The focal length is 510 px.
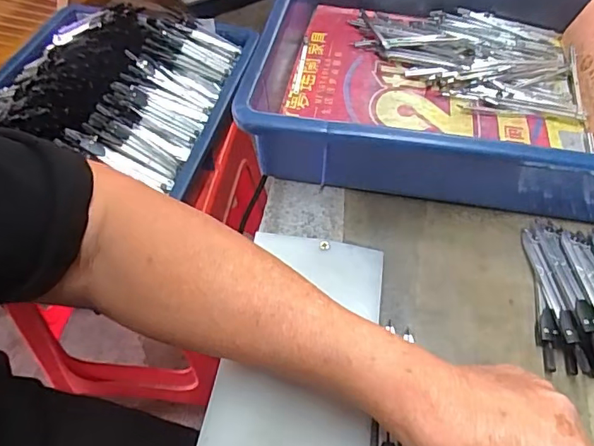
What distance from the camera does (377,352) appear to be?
9.62 inches

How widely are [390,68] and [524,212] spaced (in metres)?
0.194

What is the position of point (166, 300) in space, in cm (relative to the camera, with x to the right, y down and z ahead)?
(-6.4, 3.8, 26.2)

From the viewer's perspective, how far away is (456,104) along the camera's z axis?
453mm

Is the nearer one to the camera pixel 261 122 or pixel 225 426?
pixel 225 426

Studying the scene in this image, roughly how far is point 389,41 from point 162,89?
0.278 m

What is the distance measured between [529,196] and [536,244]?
0.044 meters

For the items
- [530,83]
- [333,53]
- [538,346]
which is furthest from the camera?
[333,53]

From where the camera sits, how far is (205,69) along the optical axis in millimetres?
654

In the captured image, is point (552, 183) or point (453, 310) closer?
point (453, 310)

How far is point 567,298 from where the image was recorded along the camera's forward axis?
0.319 m

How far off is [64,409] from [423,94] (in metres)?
0.397

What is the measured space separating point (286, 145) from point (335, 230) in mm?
74

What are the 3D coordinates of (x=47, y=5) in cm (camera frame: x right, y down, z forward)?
(-53.4, -47.4, 112.9)

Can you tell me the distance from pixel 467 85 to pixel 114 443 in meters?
0.419

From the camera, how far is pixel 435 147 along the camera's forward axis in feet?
1.092

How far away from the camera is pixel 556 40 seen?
0.503 m

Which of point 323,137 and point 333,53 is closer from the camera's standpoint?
point 323,137

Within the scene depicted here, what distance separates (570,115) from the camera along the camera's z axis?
0.436 meters

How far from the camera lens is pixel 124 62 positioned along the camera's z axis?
0.604 metres

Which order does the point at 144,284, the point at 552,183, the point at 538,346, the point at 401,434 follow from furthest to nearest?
1. the point at 552,183
2. the point at 538,346
3. the point at 144,284
4. the point at 401,434

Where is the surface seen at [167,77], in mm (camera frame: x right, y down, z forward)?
(-153, -177, 621)

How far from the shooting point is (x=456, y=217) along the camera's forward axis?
0.385 meters
